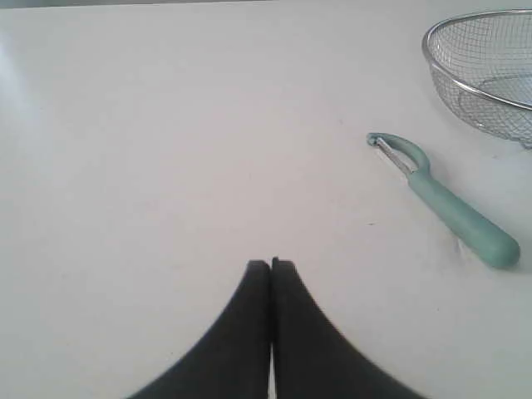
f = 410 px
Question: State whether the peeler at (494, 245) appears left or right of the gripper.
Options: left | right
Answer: right

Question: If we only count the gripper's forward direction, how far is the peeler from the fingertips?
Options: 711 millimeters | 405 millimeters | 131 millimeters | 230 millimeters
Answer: 131 millimeters

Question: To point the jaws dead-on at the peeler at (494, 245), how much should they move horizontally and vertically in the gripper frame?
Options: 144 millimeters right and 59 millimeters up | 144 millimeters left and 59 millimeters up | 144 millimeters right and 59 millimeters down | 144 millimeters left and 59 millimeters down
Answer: 144 millimeters right and 59 millimeters down

